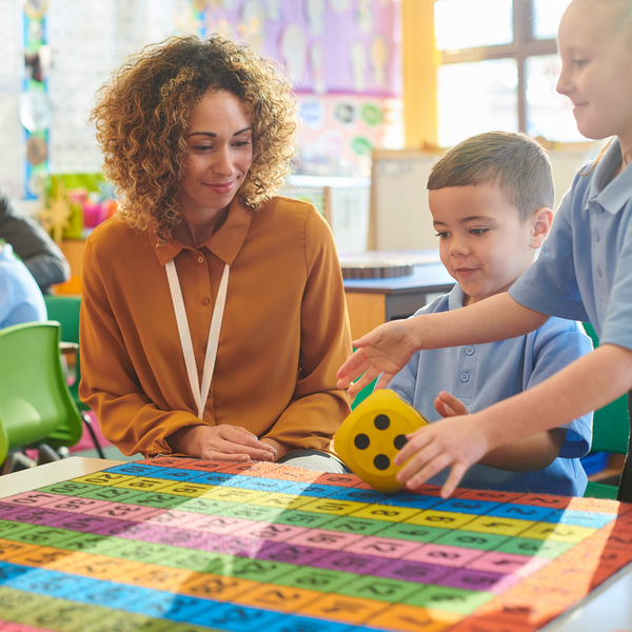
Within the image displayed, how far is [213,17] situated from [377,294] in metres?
5.47

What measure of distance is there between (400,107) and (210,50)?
761 centimetres

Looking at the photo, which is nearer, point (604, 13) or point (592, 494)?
point (604, 13)

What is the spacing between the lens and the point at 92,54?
6.15m

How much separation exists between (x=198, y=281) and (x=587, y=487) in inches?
33.1

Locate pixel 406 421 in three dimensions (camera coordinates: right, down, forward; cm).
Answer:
(11, 12, 93)

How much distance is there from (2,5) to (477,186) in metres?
5.36

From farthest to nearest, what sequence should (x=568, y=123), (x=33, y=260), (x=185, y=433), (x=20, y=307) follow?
(x=568, y=123)
(x=33, y=260)
(x=20, y=307)
(x=185, y=433)

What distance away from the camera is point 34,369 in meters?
2.44

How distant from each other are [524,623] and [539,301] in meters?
0.57

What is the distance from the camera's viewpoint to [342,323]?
1.55m

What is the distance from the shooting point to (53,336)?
8.16 feet

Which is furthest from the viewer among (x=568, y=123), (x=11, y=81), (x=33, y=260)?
(x=568, y=123)

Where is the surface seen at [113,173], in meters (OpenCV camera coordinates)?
(-0.42, -0.29, 1.62)

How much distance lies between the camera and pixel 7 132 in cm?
574

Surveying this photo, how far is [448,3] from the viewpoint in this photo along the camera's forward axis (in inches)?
324

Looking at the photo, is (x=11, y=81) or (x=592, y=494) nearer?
(x=592, y=494)

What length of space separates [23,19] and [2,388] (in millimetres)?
4344

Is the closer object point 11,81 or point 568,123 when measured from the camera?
point 11,81

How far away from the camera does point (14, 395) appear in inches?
93.4

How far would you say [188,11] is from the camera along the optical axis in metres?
6.73

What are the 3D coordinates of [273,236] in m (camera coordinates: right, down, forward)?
(-0.08, -0.15, 1.52)

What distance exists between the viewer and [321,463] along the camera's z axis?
4.42ft
